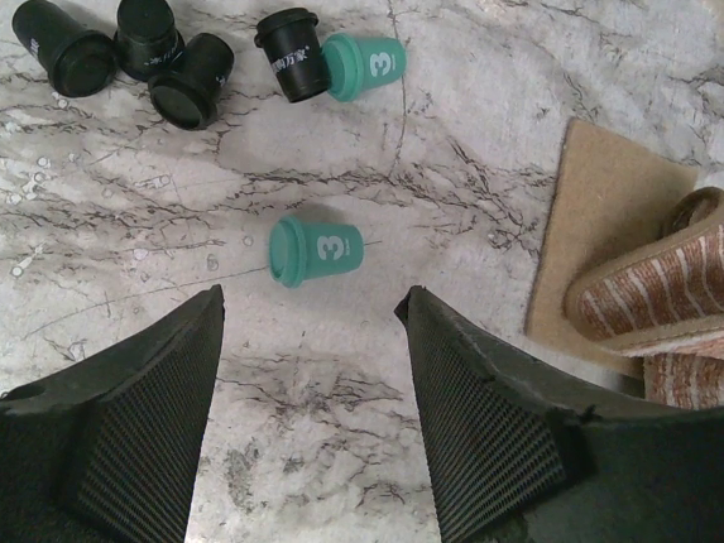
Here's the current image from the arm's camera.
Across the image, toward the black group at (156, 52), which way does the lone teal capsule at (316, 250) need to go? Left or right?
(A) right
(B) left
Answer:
B
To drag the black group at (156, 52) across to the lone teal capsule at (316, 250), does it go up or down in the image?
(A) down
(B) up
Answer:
A
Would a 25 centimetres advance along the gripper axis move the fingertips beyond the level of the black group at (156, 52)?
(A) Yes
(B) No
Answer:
A
